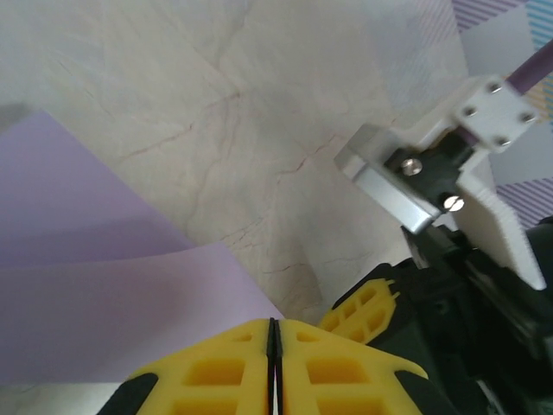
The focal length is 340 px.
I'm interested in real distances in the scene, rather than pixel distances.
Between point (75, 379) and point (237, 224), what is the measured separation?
3.33 inches

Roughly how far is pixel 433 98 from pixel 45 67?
0.377 metres

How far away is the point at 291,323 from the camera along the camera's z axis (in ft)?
0.277

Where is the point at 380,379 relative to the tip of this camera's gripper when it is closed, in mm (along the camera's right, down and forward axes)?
(19, -4, -32)

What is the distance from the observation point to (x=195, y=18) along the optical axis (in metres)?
0.158

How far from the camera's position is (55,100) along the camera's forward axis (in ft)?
0.369

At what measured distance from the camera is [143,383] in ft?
0.198

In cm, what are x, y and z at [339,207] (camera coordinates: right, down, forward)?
(4.4, -0.1, 22.0)

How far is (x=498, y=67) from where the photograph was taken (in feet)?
1.687

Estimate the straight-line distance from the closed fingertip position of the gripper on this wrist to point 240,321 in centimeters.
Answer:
6.6

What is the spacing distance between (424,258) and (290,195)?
0.245 ft

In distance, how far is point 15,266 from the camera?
0.099 m

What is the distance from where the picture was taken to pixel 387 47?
0.309 metres

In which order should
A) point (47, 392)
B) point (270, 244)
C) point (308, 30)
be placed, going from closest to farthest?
1. point (47, 392)
2. point (270, 244)
3. point (308, 30)

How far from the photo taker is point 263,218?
172 millimetres

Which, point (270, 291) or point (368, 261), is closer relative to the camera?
point (270, 291)

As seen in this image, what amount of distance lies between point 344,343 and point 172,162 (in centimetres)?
10.0

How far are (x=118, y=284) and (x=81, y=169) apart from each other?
42mm

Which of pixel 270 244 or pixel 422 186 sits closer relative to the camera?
pixel 422 186

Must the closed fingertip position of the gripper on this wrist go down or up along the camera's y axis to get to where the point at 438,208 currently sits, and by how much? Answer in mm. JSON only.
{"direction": "up", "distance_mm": 35}

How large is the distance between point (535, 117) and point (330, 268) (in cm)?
13.1

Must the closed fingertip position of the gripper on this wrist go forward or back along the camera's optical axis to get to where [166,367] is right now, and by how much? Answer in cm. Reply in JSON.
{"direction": "back", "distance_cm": 2.7}

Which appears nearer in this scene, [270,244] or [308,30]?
[270,244]

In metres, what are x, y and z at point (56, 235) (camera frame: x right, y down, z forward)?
(-0.069, 0.009, 0.108)

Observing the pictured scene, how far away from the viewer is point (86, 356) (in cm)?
11.0

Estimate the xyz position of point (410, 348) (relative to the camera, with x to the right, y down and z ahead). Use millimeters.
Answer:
(52, 52, 126)

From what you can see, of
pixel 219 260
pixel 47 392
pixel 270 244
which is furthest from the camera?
pixel 270 244
